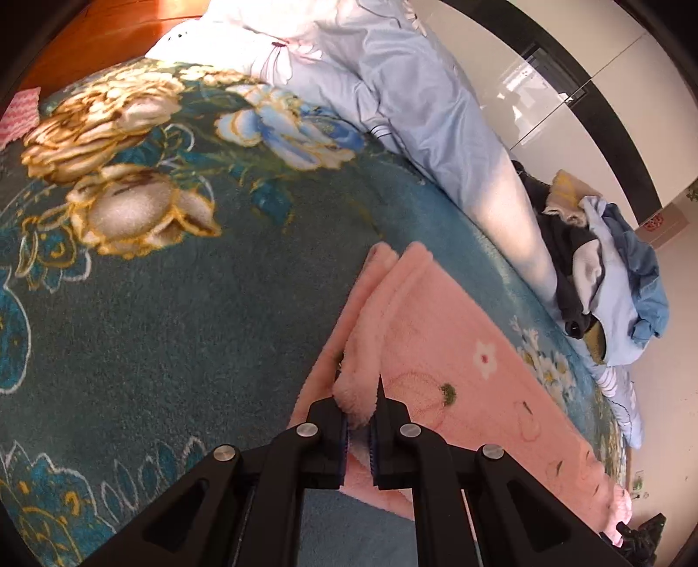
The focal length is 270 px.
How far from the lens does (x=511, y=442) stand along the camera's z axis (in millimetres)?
184

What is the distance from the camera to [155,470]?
7.8 cm

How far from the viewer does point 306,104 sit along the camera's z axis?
11.21 inches

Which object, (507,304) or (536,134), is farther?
(536,134)

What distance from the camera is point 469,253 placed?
11.76 inches

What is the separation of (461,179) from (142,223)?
1.092 feet

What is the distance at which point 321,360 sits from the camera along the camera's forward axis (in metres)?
0.144

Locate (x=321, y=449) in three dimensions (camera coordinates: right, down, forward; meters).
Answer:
(-0.010, 0.044, 0.074)

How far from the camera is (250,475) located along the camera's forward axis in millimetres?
62

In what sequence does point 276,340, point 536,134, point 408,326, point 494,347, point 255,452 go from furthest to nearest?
point 536,134
point 494,347
point 408,326
point 276,340
point 255,452

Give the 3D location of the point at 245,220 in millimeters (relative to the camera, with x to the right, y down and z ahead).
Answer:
(-73, -59, 165)

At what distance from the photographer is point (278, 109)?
9.75 inches

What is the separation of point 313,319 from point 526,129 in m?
1.660

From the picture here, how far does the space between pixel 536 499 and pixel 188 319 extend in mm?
159

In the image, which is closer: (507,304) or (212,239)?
(212,239)

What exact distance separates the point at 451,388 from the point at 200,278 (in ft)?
0.584

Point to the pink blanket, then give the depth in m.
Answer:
[458, 371], 0.187 m

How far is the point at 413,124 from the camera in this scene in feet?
0.863
